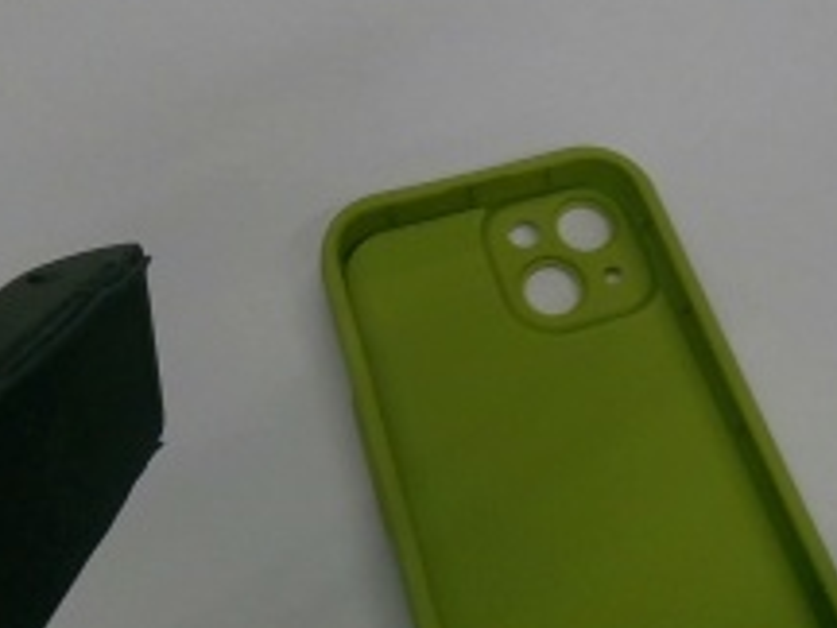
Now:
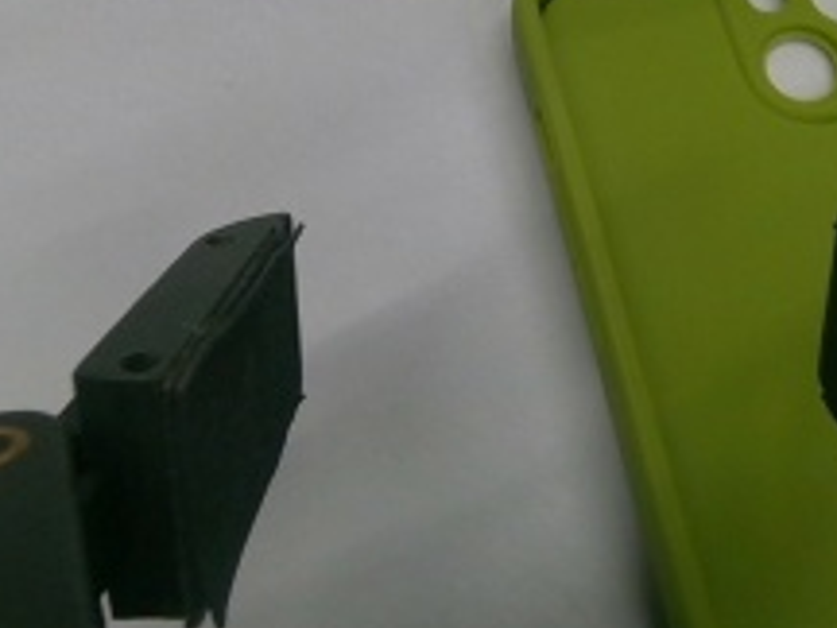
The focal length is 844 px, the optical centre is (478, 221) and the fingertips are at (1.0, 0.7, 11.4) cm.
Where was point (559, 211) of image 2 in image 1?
[355, 412]
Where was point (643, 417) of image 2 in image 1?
[415, 579]
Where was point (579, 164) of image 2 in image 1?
[368, 384]
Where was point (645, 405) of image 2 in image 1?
[417, 571]
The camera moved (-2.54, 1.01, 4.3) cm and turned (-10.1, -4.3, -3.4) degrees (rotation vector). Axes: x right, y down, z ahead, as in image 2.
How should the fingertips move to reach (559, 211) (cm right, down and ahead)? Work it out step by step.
Match in image 1: (355, 412)
Lens distortion: small
Corrected for the turn = (355, 412) rotated by (10.1, 4.3, 3.4) degrees = (415, 254)
Shift in x = 415 - 559 = -144 px
Pixels from centre = 415 - 478 = -63 px
Depth = (focal length * move right - pixels from centre * move ahead) / shift = (844 * (-2.54) - (-63) * 4.3) / (-144) = (-2143.76 - (-270.9)) / (-144) = -1872.86 / (-144) = 13.0 cm
Right of the camera = (x - centre x) * depth / focal length = (559 - 478) * 13.0 / 844 = 1.2 cm
Down from the camera = (y - centre y) * depth / focal length = (211 - 221) * 13.0 / 844 = -0.2 cm
From the fingertips = (right, down, depth) - fingertips = (1.2, -0.2, 13.0) - (1.0, 0.7, 11.4) = (0.2, -0.9, 1.6) cm
Between the fingers? no
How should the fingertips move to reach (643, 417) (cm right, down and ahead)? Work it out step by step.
Match in image 1: (415, 579)
Lens distortion: small
Corrected for the turn = (415, 579) rotated by (10.1, 4.3, 3.4) degrees = (465, 411)
Shift in x = 465 - 643 = -178 px
Pixels from centre = 465 - 478 = -13 px
Depth = (focal length * move right - pixels from centre * move ahead) / shift = (844 * (-2.54) - (-13) * 4.3) / (-178) = (-2143.76 - (-55.9)) / (-178) = -2087.86 / (-178) = 11.7 cm
Right of the camera = (x - centre x) * depth / focal length = (643 - 478) * 11.7 / 844 = 2.3 cm
Down from the camera = (y - centre y) * depth / focal length = (417 - 221) * 11.7 / 844 = 2.7 cm
From the fingertips = (right, down, depth) - fingertips = (2.3, 2.7, 11.7) - (1.0, 0.7, 11.4) = (1.3, 2.0, 0.3) cm
Between the fingers? no
